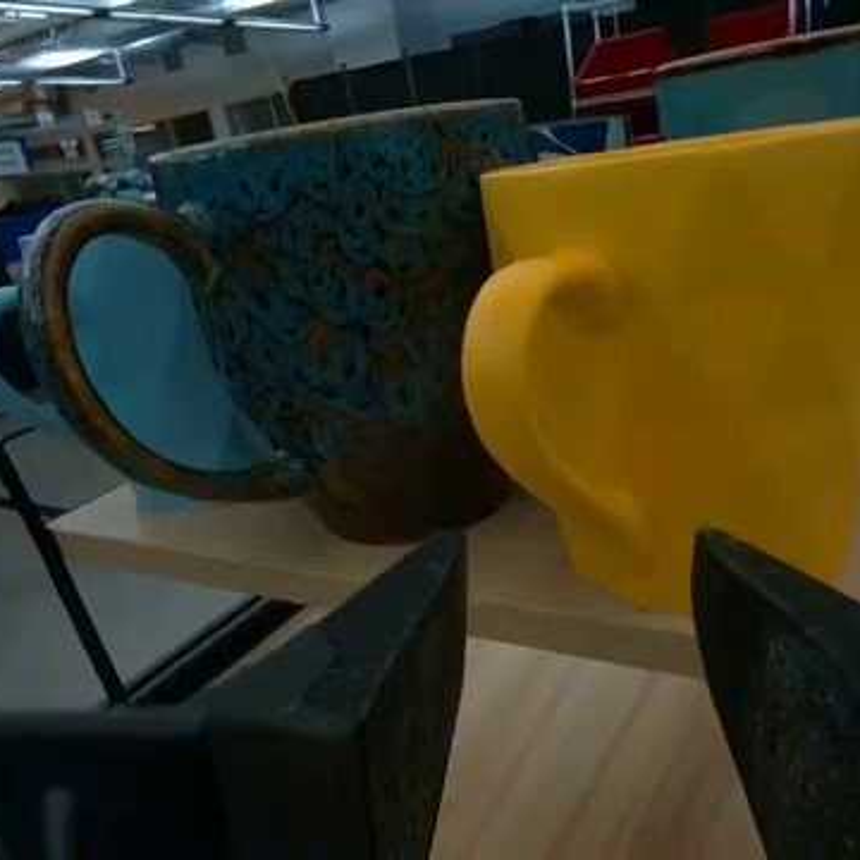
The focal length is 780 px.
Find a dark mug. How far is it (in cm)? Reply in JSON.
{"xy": [314, 218], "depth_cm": 17.5}
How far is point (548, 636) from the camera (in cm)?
19.0
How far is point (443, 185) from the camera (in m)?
0.181
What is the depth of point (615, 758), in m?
0.325
